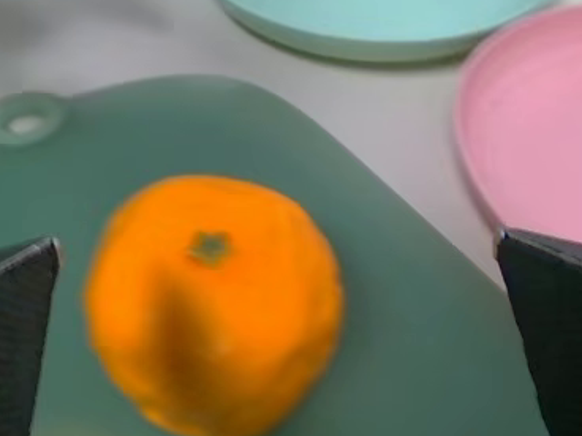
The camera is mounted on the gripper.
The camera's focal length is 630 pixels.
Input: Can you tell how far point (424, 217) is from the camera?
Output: 9in
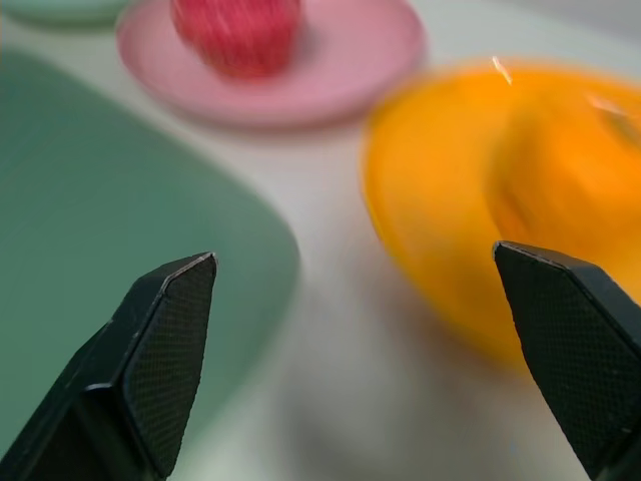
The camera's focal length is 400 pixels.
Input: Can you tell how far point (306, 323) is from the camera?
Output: 6in
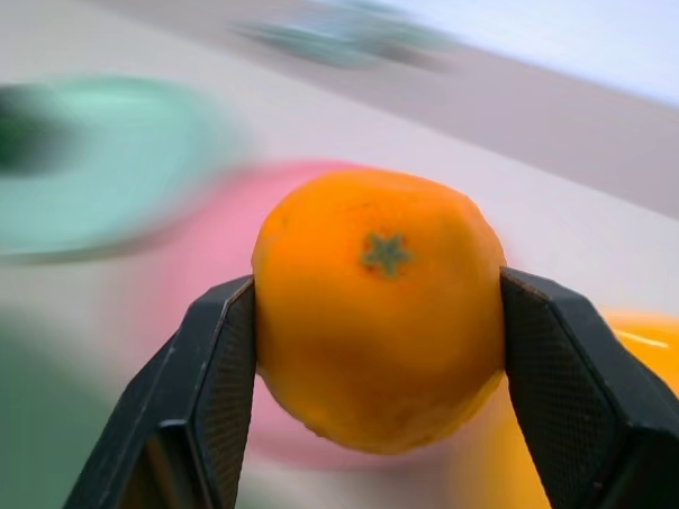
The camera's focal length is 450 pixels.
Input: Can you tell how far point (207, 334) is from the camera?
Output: 3in
